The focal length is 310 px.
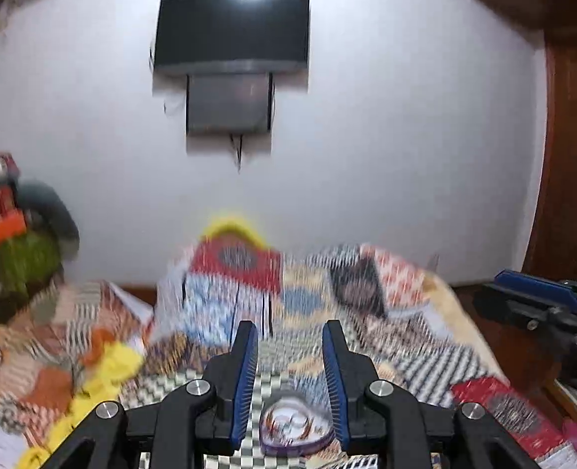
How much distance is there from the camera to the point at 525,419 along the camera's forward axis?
12.21 inches

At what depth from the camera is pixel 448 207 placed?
1.680 meters

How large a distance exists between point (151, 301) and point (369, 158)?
4.031 ft

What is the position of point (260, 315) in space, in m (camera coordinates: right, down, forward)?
(-0.065, 0.184, 0.677)

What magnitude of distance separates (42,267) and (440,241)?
2.296 meters

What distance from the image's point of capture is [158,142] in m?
1.369

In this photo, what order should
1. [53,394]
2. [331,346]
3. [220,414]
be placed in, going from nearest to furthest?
[220,414] < [331,346] < [53,394]

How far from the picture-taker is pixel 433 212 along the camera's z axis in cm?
168.2

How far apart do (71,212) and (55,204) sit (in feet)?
0.566

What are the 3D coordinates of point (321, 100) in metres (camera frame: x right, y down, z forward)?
(0.160, -0.665, 1.408)

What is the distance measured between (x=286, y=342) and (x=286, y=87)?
1.216 meters

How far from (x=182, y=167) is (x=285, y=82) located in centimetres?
64.5

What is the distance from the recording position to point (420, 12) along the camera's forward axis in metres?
1.276

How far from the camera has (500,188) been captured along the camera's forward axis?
66.24 inches

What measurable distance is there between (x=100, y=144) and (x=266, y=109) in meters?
0.864

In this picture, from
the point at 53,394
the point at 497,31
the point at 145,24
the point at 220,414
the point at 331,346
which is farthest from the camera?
the point at 497,31

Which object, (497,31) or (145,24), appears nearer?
(145,24)

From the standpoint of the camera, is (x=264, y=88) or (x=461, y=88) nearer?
(x=264, y=88)

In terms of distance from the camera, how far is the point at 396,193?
63.56 inches

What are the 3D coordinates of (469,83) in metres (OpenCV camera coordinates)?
(1.072, -0.923, 1.436)

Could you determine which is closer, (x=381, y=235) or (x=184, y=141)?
(x=184, y=141)

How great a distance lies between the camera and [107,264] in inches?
59.69

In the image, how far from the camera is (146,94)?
1.283 meters
